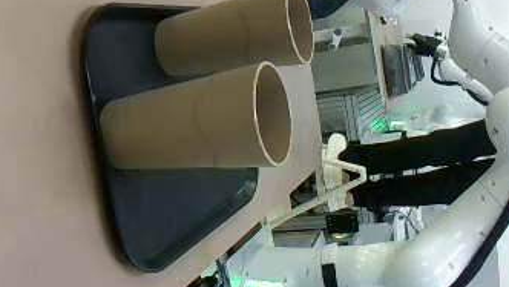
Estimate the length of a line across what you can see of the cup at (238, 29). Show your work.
Physical span ≈ 16.1 cm
Opposite edges: (155, 38), (310, 22)
Span in pixels = √((310 - 155)² + (38 - 22)²) = 156 px
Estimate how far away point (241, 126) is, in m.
0.411
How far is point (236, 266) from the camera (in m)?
0.992
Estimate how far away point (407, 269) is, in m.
0.878
